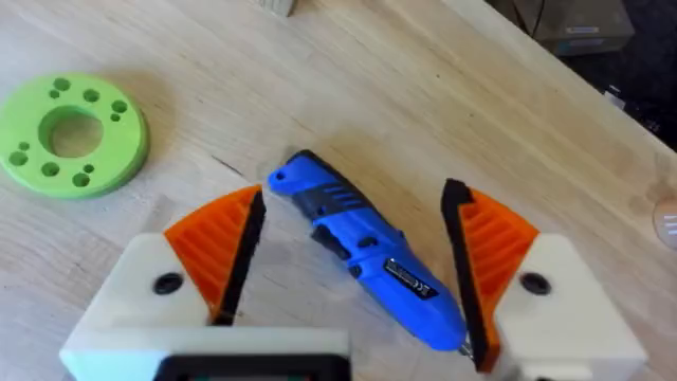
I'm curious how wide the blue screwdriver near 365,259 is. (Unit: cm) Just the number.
5.2

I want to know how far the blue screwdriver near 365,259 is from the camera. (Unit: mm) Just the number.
302

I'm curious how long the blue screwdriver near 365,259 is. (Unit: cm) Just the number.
19.8

